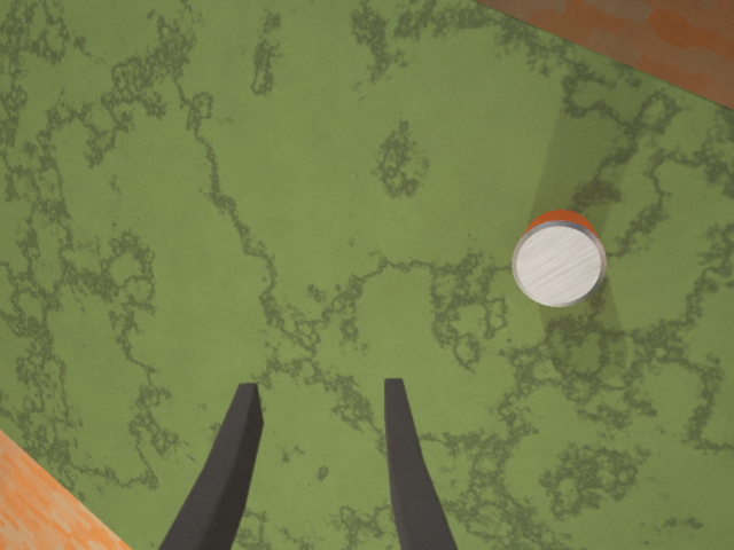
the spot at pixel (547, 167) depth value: 17.8 inches
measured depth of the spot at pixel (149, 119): 24.5 inches
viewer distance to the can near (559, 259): 13.8 inches
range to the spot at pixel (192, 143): 23.8 inches
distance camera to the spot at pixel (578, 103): 17.0 inches
